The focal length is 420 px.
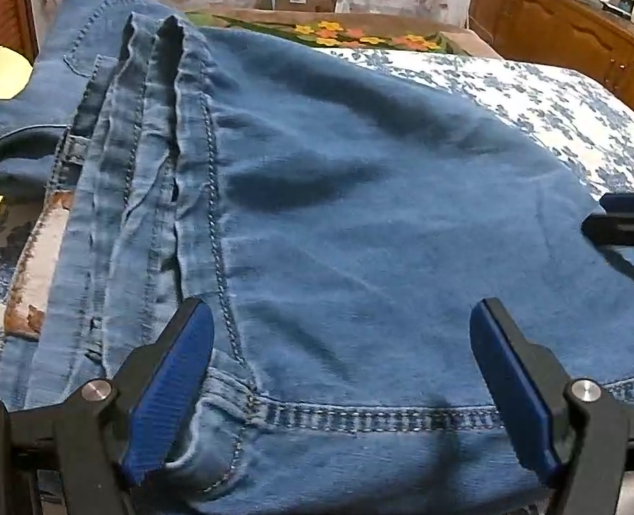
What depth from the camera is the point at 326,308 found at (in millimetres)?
150

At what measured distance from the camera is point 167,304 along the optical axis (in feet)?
0.45

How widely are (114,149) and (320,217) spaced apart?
0.294ft

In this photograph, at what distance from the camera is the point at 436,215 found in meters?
0.19

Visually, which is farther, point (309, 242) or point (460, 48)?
point (460, 48)

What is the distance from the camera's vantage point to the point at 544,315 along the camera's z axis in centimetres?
16.4

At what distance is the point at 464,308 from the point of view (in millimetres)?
162

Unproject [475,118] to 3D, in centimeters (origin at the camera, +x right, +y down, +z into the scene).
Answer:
(8.9, -7.6, 21.8)

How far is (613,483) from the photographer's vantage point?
0.05m

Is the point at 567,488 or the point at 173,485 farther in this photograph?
the point at 173,485

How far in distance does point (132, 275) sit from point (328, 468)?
0.09m

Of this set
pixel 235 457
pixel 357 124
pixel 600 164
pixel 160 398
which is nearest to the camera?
pixel 160 398

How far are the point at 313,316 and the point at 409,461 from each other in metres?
0.06

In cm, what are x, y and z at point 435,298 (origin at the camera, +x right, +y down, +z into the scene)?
(4.6, 1.7, 16.3)

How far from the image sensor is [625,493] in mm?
133

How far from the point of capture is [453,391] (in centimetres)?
13.4

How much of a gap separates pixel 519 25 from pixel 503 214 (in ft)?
6.43

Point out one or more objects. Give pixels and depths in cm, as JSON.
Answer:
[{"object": "flowered bed", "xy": [591, 109], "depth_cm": 40.2}]
